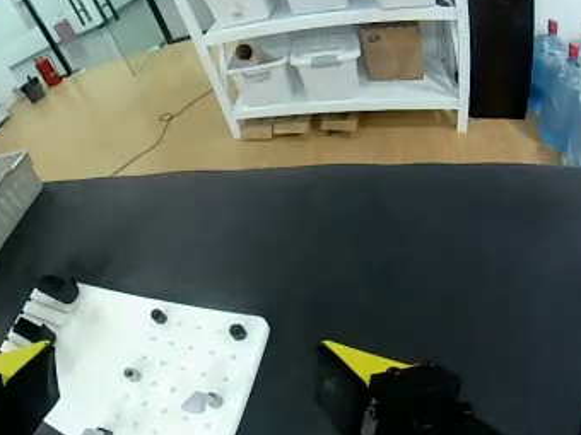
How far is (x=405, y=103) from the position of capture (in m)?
1.50

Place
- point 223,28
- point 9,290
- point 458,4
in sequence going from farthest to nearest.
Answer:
point 223,28, point 458,4, point 9,290

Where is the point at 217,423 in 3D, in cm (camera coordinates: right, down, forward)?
(-4.7, 15.6, 23.6)

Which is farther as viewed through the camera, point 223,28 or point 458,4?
point 223,28

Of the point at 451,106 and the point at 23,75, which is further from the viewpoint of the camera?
the point at 23,75

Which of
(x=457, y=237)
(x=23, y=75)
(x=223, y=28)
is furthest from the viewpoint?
(x=23, y=75)

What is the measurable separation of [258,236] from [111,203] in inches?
9.17

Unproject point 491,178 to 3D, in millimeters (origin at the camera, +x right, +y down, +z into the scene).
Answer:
(221, -41, 348)

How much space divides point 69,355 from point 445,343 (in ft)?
1.12

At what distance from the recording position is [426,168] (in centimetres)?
37.7

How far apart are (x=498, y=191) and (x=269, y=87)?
140.4cm

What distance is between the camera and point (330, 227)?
1.147ft

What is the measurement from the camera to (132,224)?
0.41 m

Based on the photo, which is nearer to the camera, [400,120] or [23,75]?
[400,120]

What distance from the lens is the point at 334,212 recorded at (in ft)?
1.19

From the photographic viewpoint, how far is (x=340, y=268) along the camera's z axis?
316 millimetres

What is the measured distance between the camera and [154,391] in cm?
26.0

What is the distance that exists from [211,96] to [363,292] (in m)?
2.17

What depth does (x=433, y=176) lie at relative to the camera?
0.37 meters

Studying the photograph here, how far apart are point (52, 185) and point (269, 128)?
1326mm

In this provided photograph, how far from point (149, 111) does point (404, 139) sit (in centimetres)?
167.8

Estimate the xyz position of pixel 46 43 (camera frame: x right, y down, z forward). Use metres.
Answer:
(-2.703, -2.116, 3.159)

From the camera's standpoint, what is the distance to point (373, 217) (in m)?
0.35
